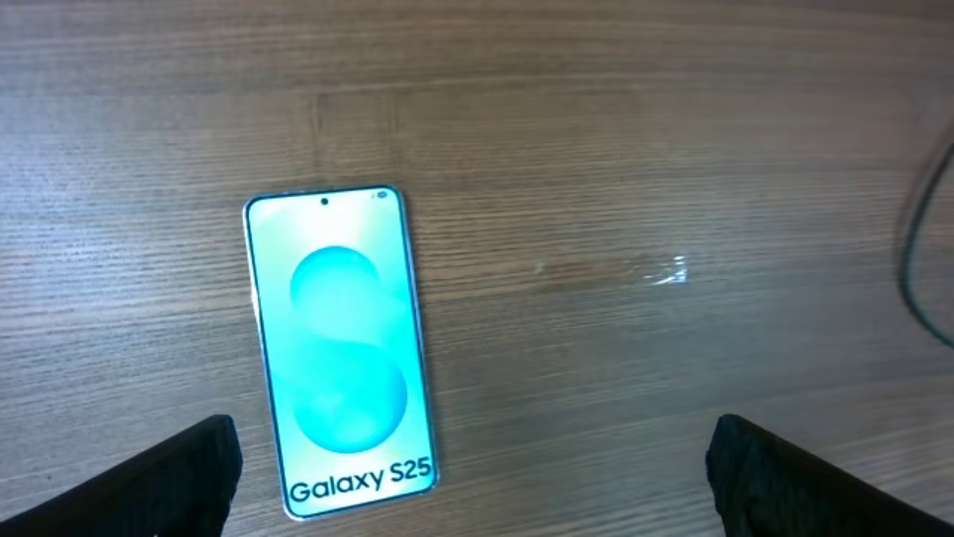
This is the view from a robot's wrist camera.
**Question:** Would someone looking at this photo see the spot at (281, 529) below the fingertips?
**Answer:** Yes.

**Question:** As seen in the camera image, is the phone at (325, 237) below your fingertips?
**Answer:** No.

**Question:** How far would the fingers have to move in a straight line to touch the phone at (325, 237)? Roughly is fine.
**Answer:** The fingertips are 0.15 m from the phone at (325, 237).

